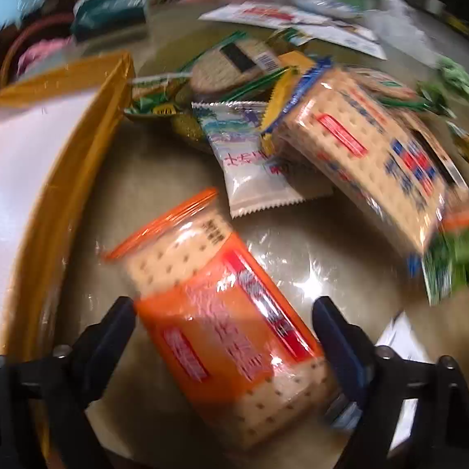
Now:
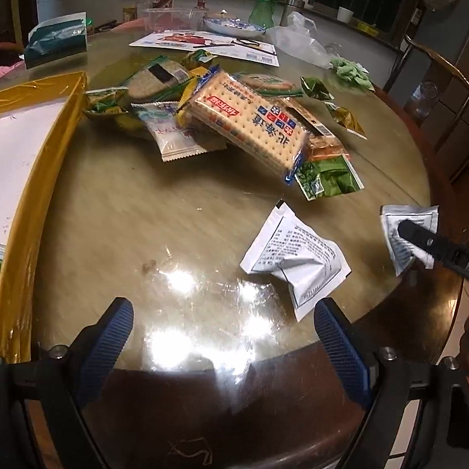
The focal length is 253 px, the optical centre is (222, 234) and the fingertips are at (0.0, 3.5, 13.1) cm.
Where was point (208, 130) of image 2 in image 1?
[310, 167]
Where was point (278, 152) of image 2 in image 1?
[411, 226]
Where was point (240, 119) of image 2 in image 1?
[367, 162]
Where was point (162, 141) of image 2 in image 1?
[233, 182]
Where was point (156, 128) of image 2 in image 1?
[226, 153]
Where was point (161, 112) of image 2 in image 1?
[238, 118]
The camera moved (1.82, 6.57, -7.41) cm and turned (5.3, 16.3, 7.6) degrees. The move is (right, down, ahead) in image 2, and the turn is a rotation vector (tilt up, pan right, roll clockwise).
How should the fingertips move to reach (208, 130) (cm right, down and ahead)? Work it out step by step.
Match in image 1: (310, 167)
Lens distortion: small
With the camera's turn undone = (310, 167) rotated by (-5.3, -16.3, -7.6) degrees = (227, 189)
Shift in y = 189 − 130 = 59 px
Pixels from centre = 189 − 234 = -45 px
Depth = (focal length × move down − pixels from centre × move ahead) / shift = (253 × 6.57 − (-45) × (-7.41)) / 59 = (1662.21 − 333.45) / 59 = 1328.76 / 59 = 22.5 cm
Right of the camera ≈ -1.4 cm
Down from the camera ≈ -9.8 cm
From the fingertips = (right, down, depth) − fingertips = (-1.4, -9.8, 22.5) − (0.0, 3.5, 13.1) = (-1.4, -13.3, 9.4) cm
Would closing now pinch that exact spot? no
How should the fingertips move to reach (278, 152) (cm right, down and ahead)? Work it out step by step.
Match in image 1: (411, 226)
Lens distortion: large, but it mostly cancels out here
With the camera's turn undone = (411, 226) rotated by (-5.3, -16.3, -7.6) degrees = (315, 232)
Shift in y = 232 − 152 = 80 px
Pixels from centre = 232 − 234 = -2 px
Depth = (focal length × move down − pixels from centre × move ahead) / shift = (253 × 6.57 − (-2) × (-7.41)) / 80 = (1662.21 − 14.82) / 80 = 1647.39 / 80 = 20.6 cm
Right of the camera ≈ 4.8 cm
Down from the camera ≈ -7.0 cm
From the fingertips = (right, down, depth) − fingertips = (4.8, -7.0, 20.6) − (0.0, 3.5, 13.1) = (4.8, -10.5, 7.5) cm
Would closing now pinch that exact spot? no
